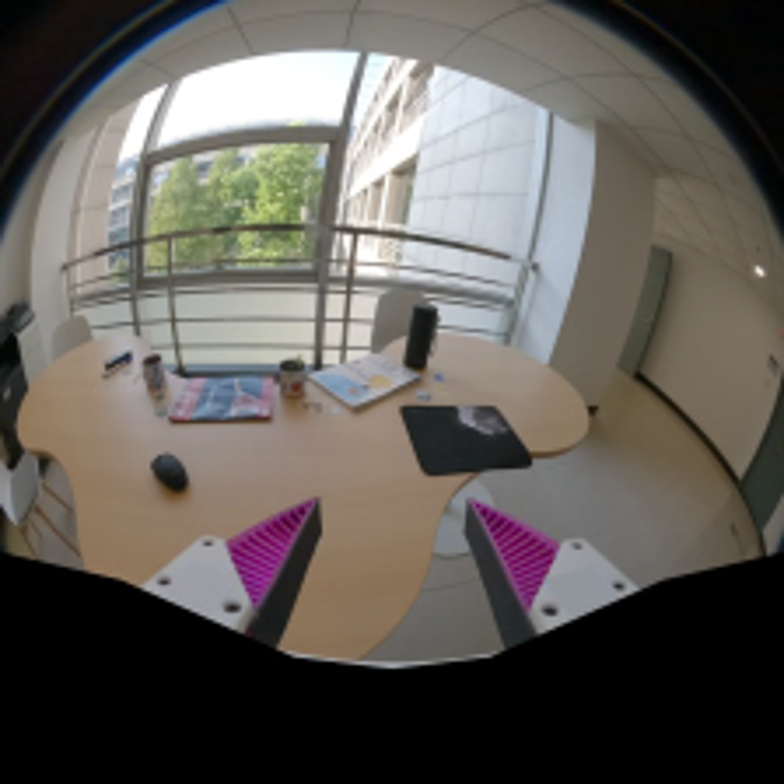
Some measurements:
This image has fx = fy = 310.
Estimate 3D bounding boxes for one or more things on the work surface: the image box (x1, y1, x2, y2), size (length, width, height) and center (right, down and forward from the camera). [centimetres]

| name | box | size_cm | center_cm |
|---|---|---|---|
| black computer mouse | [150, 452, 189, 490] | [10.2, 4.6, 3.6] | [-43.0, 16.0, 45.7] |

